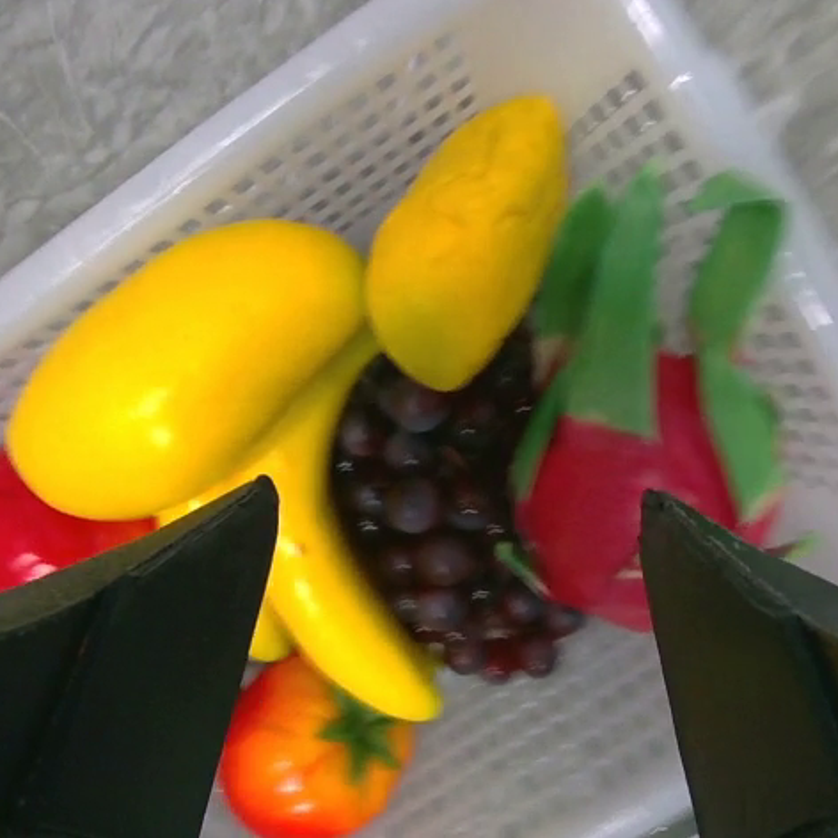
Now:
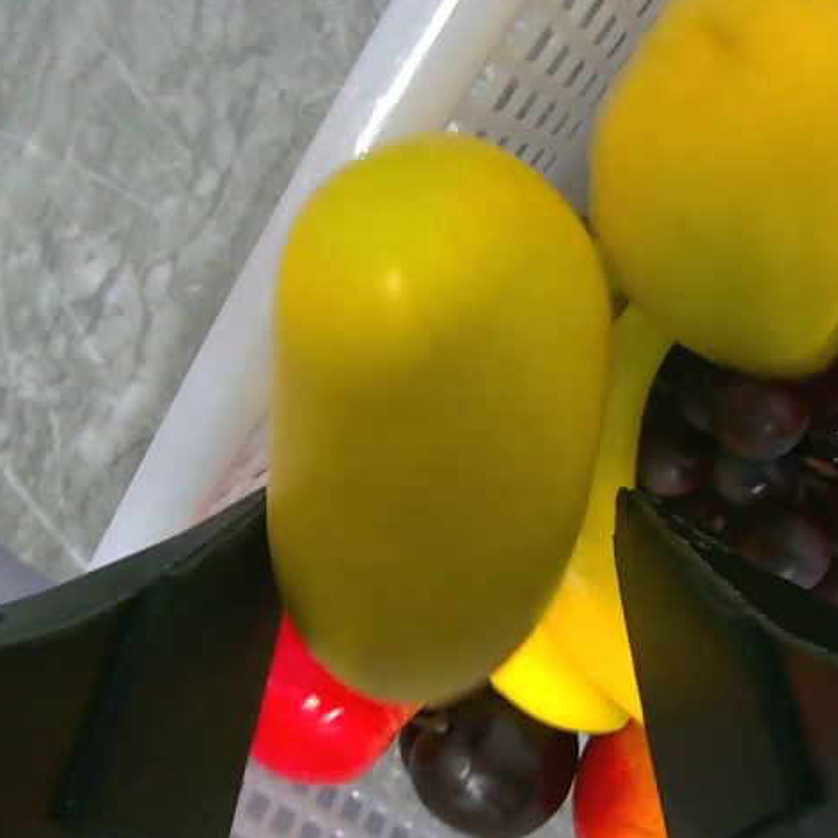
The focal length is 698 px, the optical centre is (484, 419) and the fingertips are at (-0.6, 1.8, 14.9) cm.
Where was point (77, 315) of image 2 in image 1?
out of view
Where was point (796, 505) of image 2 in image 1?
[430, 476]
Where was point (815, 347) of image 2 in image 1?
[457, 376]
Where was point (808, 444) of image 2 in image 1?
[447, 436]
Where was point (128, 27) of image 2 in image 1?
[80, 31]
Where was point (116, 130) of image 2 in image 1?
[37, 92]
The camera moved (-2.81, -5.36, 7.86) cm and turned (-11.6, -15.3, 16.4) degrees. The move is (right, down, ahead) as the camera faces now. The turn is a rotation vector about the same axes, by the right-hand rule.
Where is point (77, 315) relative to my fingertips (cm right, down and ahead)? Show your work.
Match in image 1: out of view, so can't triangulate
Estimated depth: about 24.8 cm
Right of the camera: about -14.6 cm
Down from the camera: about -3.8 cm
Offset = (right, down, depth) - fingertips = (-14.6, -3.8, 24.8) - (-0.6, 1.8, 14.9) = (-14.0, -5.6, 9.9) cm
Between the fingers? no
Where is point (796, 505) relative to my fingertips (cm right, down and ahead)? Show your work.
Match in image 1: (430, 476)
Lens distortion: small
Corrected for the turn = (430, 476) rotated by (11.6, 15.3, -16.4) degrees = (615, 321)
Disparity in y = 321 - 505 = -184 px
Pixels from centre = 321 - 419 = -98 px
Depth = (focal length * move down - pixels from centre * move ahead) / disparity = (698 * (-5.36) - (-98) * 7.86) / (-184) = (-3741.28 - (-770.28)) / (-184) = -2971 / (-184) = 16.1 cm
Right of the camera = (x - centre x) * depth / focal length = (796 - 484) * 16.1 / 698 = 7.2 cm
Down from the camera = (y - centre y) * depth / focal length = (505 - 419) * 16.1 / 698 = 2.0 cm
Offset = (right, down, depth) - fingertips = (7.2, 2.0, 16.1) - (-0.6, 1.8, 14.9) = (7.8, 0.2, 1.2) cm
Between the fingers? no
